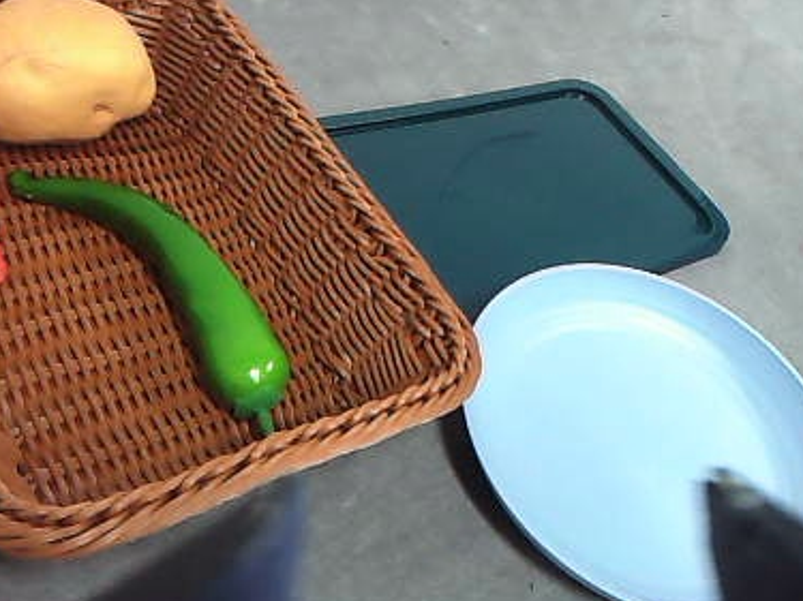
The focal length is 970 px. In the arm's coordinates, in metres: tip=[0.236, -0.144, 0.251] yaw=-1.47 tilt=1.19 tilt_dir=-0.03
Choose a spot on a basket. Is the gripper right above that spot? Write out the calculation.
Basket: pixel (367, 366)
Where the gripper would land: below the image
Error right in the image ≈ 0.002 m
Error up in the image ≈ 0.206 m
Image right, in the arm's axes = (cos(yaw), sin(yaw)) = (cos(-1.47), sin(-1.47)) = (0.101, -0.995)
Image up, in the arm's axes = (-sin(yaw), cos(yaw)) = (0.995, 0.101)
Move = error right × image right + error up × image up = 0.002 × (0.101, -0.995) + 0.206 × (0.995, 0.101) = (0.205, 0.019) m
Target = tip + move = (0.236, -0.144) + (0.205, 0.019) = (0.441, -0.125) m
Distance to move = √(0.205² + 0.019²) = 0.206 m
Lined up (within 0.02 m)? 0.206 ≥ 0.02, so no
